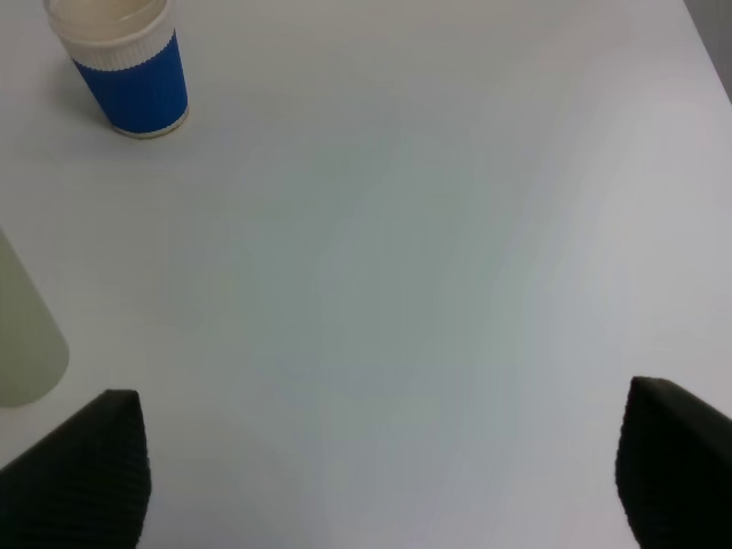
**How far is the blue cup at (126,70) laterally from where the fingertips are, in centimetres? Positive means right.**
-15

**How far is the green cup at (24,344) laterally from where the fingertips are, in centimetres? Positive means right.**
-17

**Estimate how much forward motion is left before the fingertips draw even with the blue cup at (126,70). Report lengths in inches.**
14

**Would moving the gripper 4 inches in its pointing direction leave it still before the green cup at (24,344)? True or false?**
true

